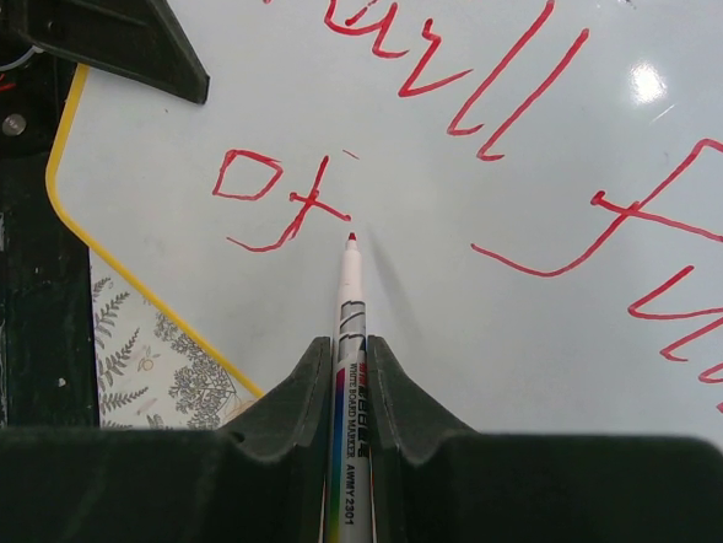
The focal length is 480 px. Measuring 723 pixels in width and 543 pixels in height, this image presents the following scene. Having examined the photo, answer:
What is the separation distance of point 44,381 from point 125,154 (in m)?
0.204

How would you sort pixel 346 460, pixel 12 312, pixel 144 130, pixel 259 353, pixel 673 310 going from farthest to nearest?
pixel 12 312 → pixel 259 353 → pixel 144 130 → pixel 673 310 → pixel 346 460

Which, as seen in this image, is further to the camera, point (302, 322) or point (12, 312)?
point (12, 312)

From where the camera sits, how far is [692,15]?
15.4cm

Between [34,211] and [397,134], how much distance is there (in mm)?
325

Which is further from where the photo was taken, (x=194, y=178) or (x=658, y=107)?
(x=194, y=178)

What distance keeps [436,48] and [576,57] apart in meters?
0.049

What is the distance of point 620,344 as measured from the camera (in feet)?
0.645

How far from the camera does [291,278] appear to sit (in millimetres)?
237

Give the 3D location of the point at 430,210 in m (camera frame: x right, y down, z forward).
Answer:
(0.029, -0.025, 0.203)

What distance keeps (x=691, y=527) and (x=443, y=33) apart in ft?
0.594

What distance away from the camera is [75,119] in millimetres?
248

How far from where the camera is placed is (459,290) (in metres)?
0.211

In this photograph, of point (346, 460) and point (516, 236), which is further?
point (516, 236)

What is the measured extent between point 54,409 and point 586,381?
0.347 meters

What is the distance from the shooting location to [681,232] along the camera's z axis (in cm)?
17.7

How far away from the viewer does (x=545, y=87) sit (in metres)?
0.174

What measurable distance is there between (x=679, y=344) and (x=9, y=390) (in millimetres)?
416

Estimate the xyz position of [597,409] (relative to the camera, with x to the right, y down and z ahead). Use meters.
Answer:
(0.102, 0.060, 0.208)

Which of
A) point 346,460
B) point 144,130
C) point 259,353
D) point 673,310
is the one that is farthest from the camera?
point 259,353

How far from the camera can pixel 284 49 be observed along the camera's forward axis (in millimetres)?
200

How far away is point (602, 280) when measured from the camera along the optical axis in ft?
0.627

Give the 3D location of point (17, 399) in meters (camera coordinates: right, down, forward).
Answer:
(-0.249, 0.093, 0.340)
